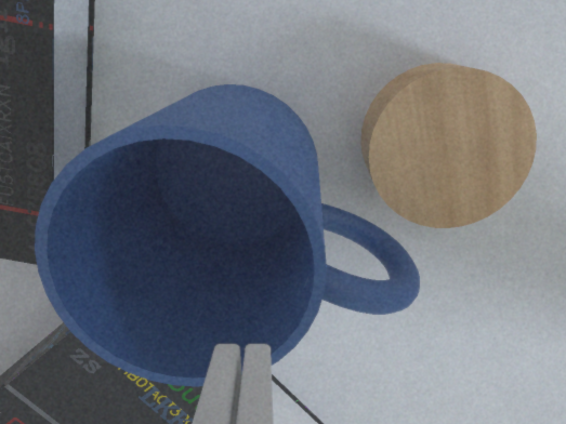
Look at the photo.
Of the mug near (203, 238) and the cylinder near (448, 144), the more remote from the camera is the mug.
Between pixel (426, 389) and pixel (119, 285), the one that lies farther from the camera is pixel (426, 389).
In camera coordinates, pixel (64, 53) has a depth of 16.3 cm.
